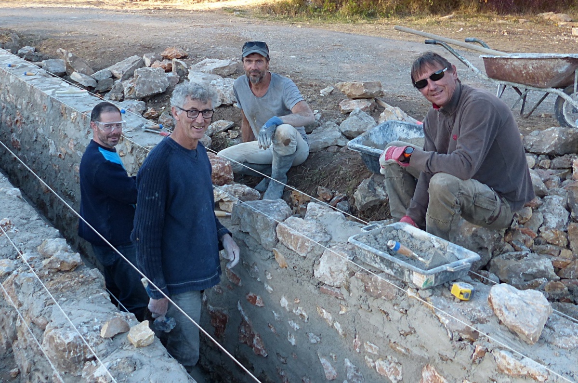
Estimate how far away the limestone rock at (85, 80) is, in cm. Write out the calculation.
Opposite edges: (69, 75), (96, 86)
True size ~ 44.2 cm
Size in pixels = sqrt((96 - 69)**2 + (86 - 75)**2) = 29 px
Focal length ~ 510 px
Depth = focal length * true size / size in pixels = 510 * 44.2 / 29 = 777.3 cm
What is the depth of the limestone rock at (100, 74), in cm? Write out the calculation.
Opposite edges: (91, 77), (110, 71)
True size ~ 31.9 cm
Size in pixels = sqrt((110 - 91)**2 + (77 - 71)**2) = 20 px
Depth = focal length * true size / size in pixels = 510 * 31.9 / 20 = 813.5 cm
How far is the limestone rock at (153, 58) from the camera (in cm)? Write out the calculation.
Opposite edges: (142, 59), (162, 59)
True size ~ 31.4 cm
Size in pixels = 162 - 142 = 20 px
Depth = focal length * true size / size in pixels = 510 * 31.4 / 20 = 800.7 cm
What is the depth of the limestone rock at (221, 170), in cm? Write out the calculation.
Opposite edges: (213, 153), (219, 185)
True size ~ 28.9 cm
Size in pixels = sqrt((219 - 213)**2 + (185 - 153)**2) = 33 px
Depth = focal length * true size / size in pixels = 510 * 28.9 / 33 = 446.6 cm
